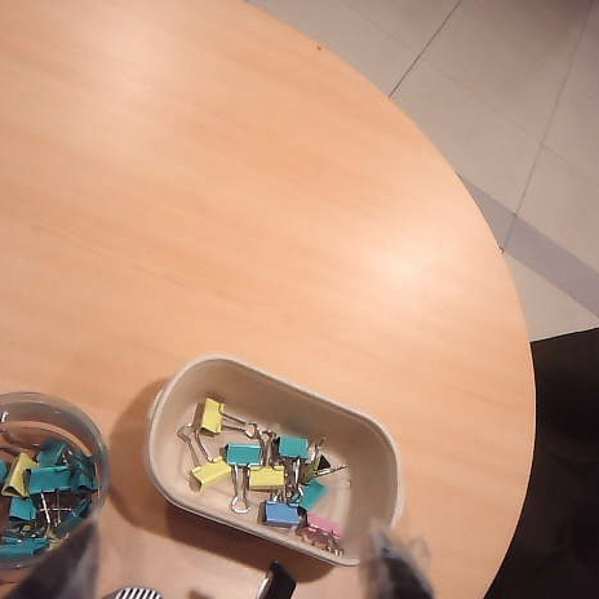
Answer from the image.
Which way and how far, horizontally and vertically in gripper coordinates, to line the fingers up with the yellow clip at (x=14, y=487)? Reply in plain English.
In the gripper frame, pointing the fingers straight at the yellow clip at (x=14, y=487) calls for a shift of 15.9 cm left and 18.8 cm down.
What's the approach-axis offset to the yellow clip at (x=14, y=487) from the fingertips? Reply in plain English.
In the gripper's forward direction, the gap from the tips to the yellow clip at (x=14, y=487) measures 19.5 cm.
